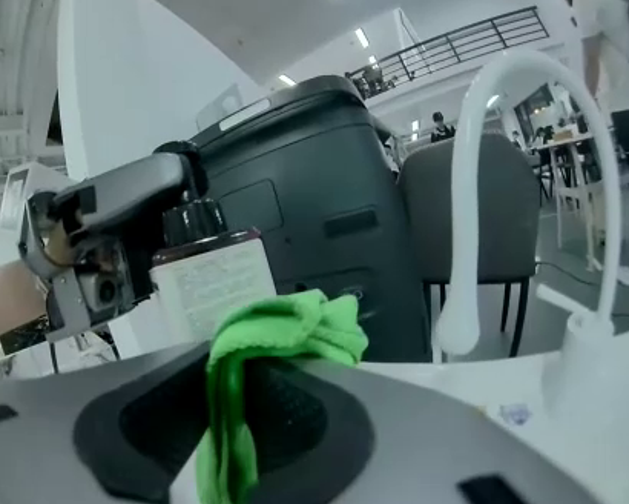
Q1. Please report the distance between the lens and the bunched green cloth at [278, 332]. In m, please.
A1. The camera depth at the bunched green cloth at [278, 332] is 0.089 metres.

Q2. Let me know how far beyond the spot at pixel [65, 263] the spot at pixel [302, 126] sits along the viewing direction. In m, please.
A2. Relative to the camera, the spot at pixel [302, 126] is deeper than the spot at pixel [65, 263] by 0.392 metres.

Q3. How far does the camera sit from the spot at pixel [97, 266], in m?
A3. As far as I can tell, the spot at pixel [97, 266] is 0.123 metres from the camera.

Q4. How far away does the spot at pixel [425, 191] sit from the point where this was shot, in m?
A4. From the lens, the spot at pixel [425, 191] is about 0.643 metres away.

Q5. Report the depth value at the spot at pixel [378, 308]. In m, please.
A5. The range from the camera to the spot at pixel [378, 308] is 0.562 metres.

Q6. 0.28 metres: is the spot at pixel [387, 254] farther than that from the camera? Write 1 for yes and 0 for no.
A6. 1

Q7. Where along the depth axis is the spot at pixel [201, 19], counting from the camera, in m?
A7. The range from the camera to the spot at pixel [201, 19] is 2.585 metres.

